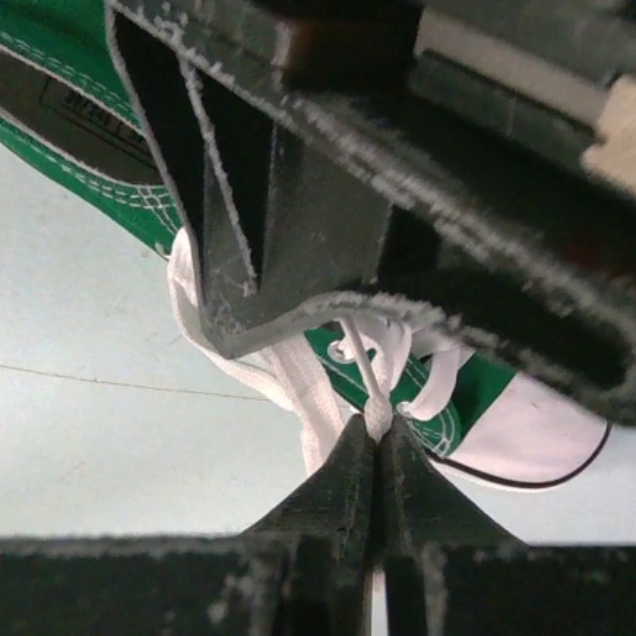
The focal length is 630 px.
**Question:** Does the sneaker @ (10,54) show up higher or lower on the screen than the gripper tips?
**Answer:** higher

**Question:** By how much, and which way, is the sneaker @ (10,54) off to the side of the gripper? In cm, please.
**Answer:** left: 9.2

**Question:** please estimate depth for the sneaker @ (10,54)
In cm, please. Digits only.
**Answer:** 15.7

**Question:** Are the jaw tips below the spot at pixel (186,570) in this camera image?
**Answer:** no

